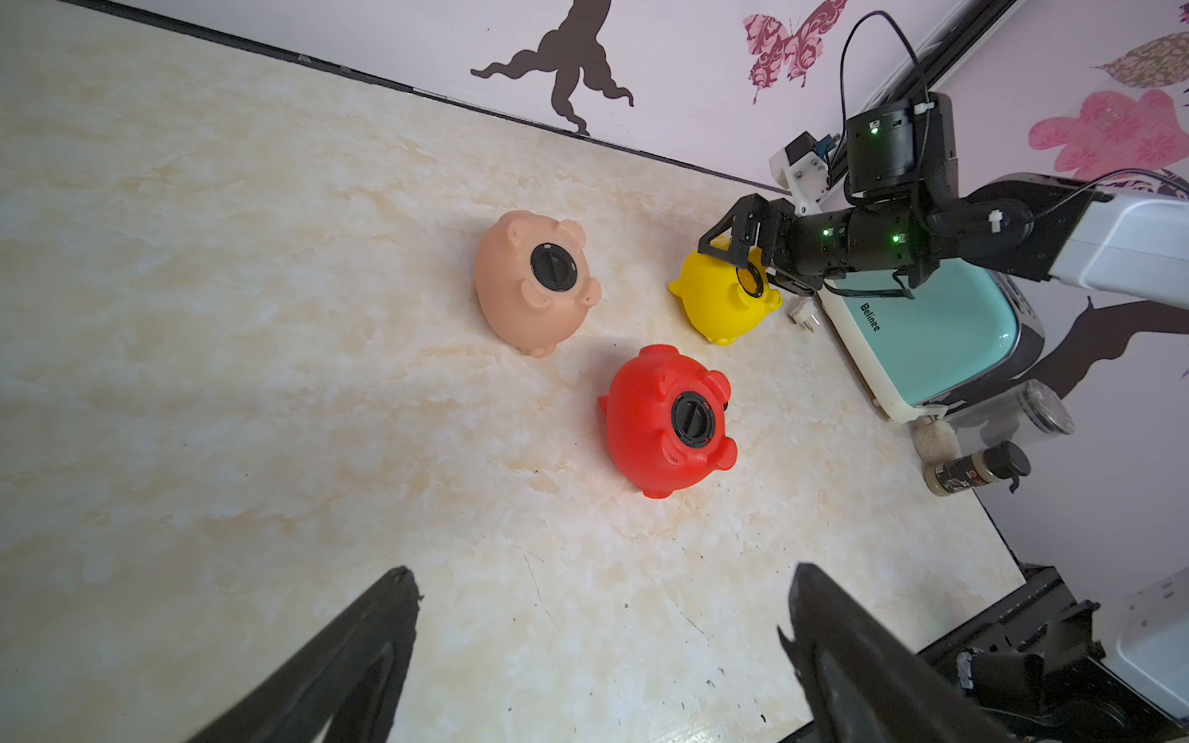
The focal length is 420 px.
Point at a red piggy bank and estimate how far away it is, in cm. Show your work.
Pixel: (662, 406)
Endpoints: (609, 443), (730, 388)
Size in pixels = √((730 − 609)² + (443 − 388)²) = 133 px
Real size ≈ 11.3 cm
Distance from the camera = focal length × real size ÷ size in pixels = 420 × 11.3 ÷ 133 = 35.7 cm
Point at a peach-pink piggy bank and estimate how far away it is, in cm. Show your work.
Pixel: (539, 290)
Endpoints: (489, 323), (583, 230)
Size in pixels = √((583 − 489)² + (323 − 230)²) = 132 px
Real size ≈ 11.5 cm
Distance from the camera = focal length × real size ÷ size in pixels = 420 × 11.5 ÷ 132 = 36.6 cm
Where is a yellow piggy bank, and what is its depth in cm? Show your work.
Pixel: (716, 290)
Endpoints: (704, 254), (753, 328)
Size in pixels = √((753 − 704)² + (328 − 254)²) = 89 px
Real size ≈ 9.8 cm
Distance from the camera = focal length × real size ÷ size in pixels = 420 × 9.8 ÷ 89 = 46.2 cm
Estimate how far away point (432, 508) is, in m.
0.315
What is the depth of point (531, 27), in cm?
55.2
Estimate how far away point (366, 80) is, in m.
0.522
